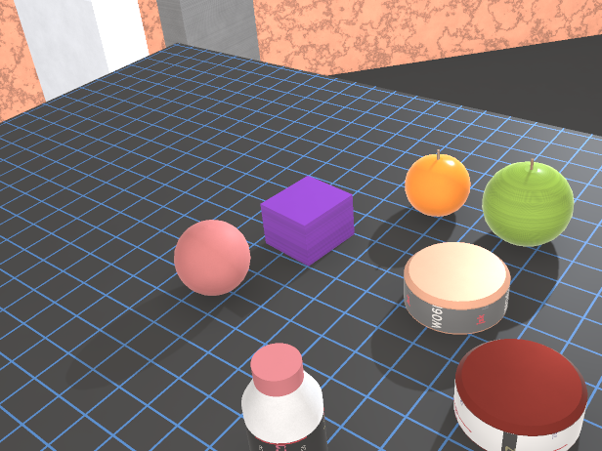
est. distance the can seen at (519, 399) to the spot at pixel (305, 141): 469 mm
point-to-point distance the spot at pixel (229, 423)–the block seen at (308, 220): 200 mm
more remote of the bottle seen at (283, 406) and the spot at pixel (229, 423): the spot at pixel (229, 423)
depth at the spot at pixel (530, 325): 551 mm
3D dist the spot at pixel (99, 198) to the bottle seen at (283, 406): 453 mm
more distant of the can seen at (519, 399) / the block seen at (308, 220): the block
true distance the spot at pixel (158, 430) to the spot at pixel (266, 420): 133 mm
